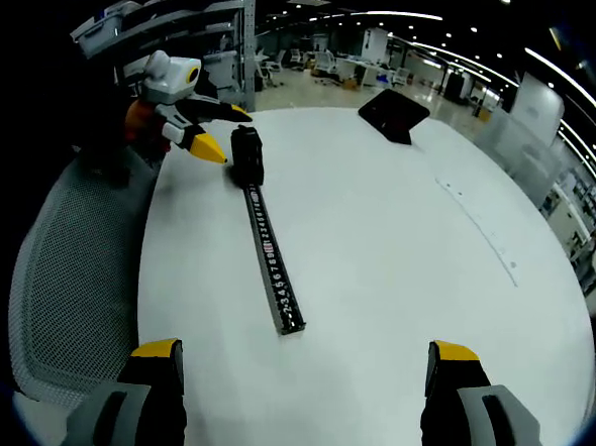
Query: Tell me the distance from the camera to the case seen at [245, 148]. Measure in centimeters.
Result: 31
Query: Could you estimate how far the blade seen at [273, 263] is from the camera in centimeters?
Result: 24
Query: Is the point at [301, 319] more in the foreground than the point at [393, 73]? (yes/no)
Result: Yes
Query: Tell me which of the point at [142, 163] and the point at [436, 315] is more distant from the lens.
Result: point at [142, 163]
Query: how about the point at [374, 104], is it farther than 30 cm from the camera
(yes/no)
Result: Yes
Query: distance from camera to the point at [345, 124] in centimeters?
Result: 55
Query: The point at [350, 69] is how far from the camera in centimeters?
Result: 338
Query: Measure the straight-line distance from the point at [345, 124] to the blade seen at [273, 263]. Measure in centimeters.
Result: 48
